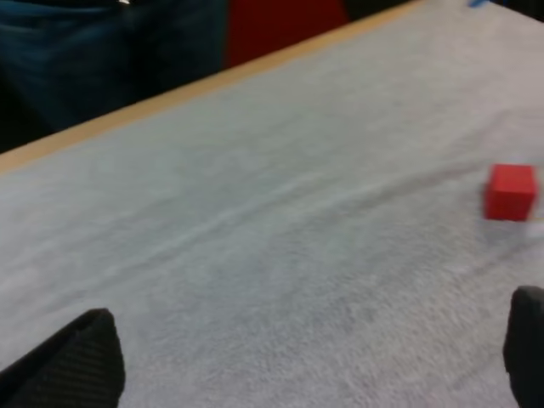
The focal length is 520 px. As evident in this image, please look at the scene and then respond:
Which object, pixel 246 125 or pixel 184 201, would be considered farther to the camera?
pixel 246 125

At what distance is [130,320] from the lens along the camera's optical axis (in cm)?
46.3

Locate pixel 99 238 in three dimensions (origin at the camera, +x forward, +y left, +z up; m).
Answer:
(0.545, 0.192, -0.026)

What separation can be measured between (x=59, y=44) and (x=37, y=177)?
0.618 ft

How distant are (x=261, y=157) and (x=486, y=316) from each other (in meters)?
0.303

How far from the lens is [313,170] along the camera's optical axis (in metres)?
0.576

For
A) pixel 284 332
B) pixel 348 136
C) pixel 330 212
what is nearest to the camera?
pixel 284 332

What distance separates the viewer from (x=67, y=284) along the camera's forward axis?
1.658 ft

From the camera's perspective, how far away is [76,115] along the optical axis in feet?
2.538

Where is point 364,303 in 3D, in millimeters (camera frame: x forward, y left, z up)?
(443, -69, -77)

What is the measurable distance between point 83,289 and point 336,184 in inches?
10.78

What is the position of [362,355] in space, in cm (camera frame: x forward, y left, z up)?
(40.9, -6.3, -11.2)

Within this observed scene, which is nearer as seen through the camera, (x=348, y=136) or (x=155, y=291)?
(x=155, y=291)

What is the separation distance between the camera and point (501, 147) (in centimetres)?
56.4

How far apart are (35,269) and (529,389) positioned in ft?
1.736

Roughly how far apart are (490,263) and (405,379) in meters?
0.137

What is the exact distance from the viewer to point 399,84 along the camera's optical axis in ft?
2.227

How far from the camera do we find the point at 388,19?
2.667ft

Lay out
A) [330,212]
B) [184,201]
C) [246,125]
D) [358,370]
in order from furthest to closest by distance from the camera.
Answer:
[246,125]
[184,201]
[330,212]
[358,370]

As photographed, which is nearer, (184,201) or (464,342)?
(464,342)

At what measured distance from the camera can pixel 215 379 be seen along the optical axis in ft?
1.348

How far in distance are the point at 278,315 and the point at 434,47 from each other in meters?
0.485

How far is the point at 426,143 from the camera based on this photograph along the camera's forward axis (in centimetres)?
58.5
